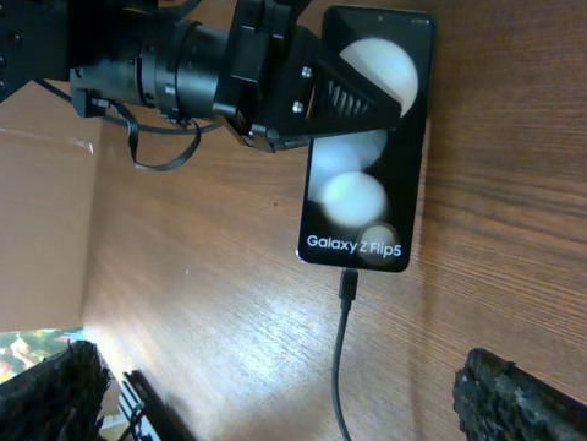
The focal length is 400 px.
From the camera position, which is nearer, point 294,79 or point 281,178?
point 294,79

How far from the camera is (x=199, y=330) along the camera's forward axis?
0.464m

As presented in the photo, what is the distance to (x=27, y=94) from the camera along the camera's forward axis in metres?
0.724

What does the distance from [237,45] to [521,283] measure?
195 millimetres

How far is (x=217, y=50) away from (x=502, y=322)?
0.703 ft

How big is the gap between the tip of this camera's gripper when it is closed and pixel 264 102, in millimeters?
166

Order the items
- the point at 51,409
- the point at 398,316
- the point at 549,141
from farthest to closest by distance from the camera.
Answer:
the point at 398,316 > the point at 549,141 > the point at 51,409

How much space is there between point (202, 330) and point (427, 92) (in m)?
0.353

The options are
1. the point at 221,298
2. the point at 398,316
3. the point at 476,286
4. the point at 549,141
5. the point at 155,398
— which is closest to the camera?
the point at 549,141

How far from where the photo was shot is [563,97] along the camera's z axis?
20.2 centimetres

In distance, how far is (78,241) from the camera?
849 mm

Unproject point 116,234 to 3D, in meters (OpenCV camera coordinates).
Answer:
(-0.324, 0.026, 0.719)

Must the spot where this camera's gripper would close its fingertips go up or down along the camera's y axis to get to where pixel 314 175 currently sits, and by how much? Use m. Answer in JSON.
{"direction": "up", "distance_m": 0.063}

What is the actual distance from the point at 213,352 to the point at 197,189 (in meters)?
0.195

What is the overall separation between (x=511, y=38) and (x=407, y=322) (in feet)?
0.586

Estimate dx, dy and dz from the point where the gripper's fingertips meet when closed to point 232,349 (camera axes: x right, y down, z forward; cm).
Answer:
(-6.1, 9.9, 31.6)

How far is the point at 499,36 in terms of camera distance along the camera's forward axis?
227mm

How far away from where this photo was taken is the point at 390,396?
26.6 centimetres

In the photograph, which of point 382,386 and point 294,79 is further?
point 382,386

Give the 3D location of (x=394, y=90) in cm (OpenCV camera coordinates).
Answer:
(6.3, -8.1, 24.9)

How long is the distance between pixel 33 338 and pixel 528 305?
2670 millimetres

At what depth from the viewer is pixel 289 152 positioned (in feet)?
1.190

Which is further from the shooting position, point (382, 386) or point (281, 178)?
point (281, 178)

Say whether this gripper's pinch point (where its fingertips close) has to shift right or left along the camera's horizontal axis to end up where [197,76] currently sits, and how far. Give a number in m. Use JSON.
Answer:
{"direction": "left", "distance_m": 0.050}

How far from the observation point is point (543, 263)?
20.4 centimetres

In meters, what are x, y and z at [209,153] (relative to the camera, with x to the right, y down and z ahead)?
(-0.101, -0.080, 0.476)

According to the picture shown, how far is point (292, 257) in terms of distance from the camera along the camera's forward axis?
1.145 ft
